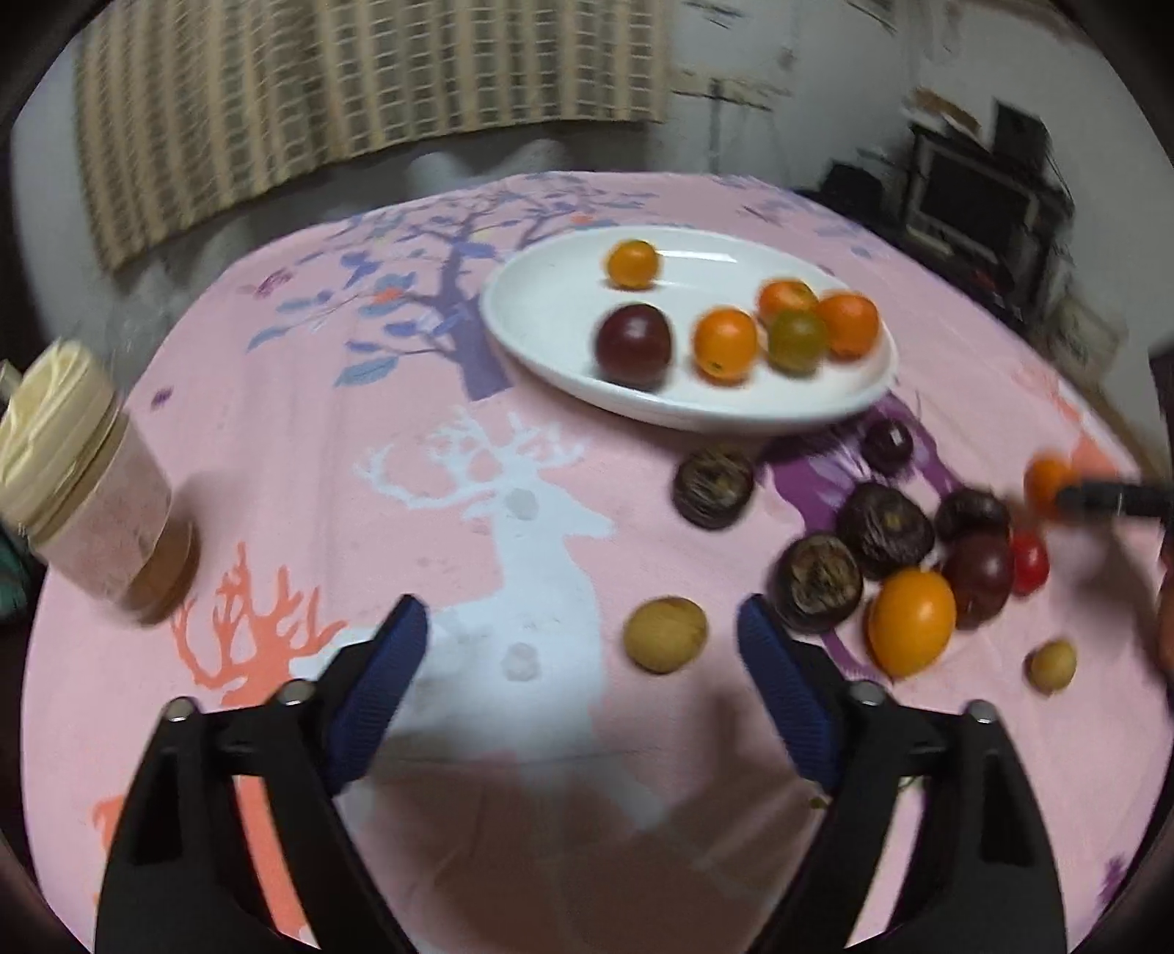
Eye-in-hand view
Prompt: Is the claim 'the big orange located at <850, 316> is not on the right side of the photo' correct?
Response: No.

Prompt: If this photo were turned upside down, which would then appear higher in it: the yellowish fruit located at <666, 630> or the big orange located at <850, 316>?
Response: The yellowish fruit.

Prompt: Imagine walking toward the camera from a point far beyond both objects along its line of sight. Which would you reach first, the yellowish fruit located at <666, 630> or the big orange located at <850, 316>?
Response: The big orange.

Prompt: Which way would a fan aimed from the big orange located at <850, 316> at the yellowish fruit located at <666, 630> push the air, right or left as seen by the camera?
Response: Left.

